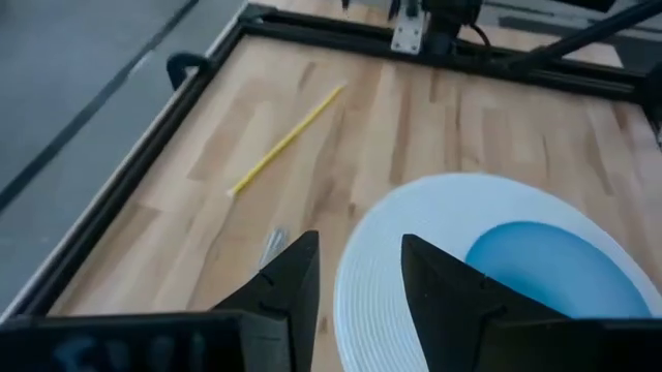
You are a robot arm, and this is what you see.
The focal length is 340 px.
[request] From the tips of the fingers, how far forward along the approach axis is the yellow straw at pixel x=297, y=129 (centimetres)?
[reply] 40.1 cm
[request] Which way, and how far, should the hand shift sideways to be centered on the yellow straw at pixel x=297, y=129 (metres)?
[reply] left: 0.066 m
